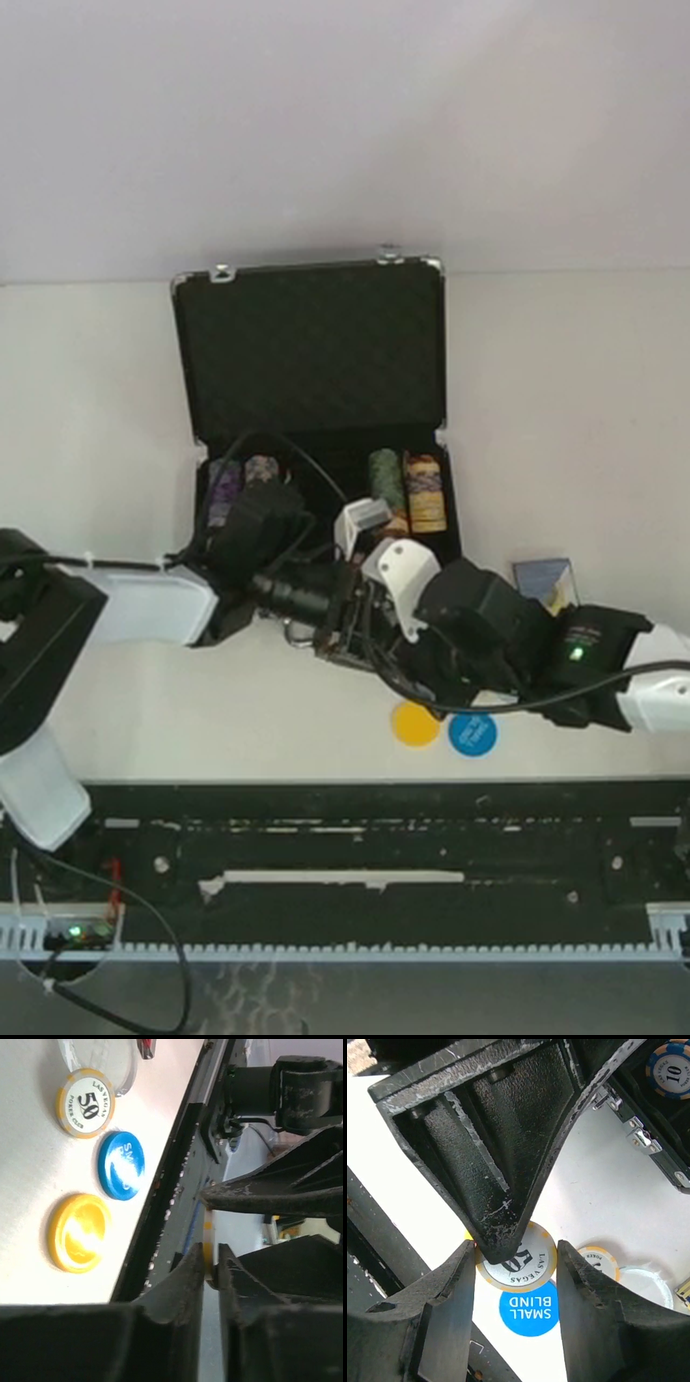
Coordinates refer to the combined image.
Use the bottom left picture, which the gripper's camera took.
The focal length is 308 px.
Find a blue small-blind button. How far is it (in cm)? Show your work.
Pixel: (121, 1164)
Opposite edges: (120, 1131), (120, 1200)
Size in the image = 1200 - 1131 = 69 px
True size ≈ 4.8 cm
Distance = focal length × true size / size in the image = 308 × 4.8 / 69 = 21.4 cm
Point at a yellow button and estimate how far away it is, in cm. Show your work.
Pixel: (78, 1232)
Opposite edges: (67, 1272), (88, 1193)
Size in the image = √((88 - 67)² + (1272 - 1193)²) = 82 px
True size ≈ 4.9 cm
Distance = focal length × true size / size in the image = 308 × 4.9 / 82 = 18.4 cm
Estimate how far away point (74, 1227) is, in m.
0.183
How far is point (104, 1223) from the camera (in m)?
0.209
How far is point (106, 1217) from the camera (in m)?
0.210
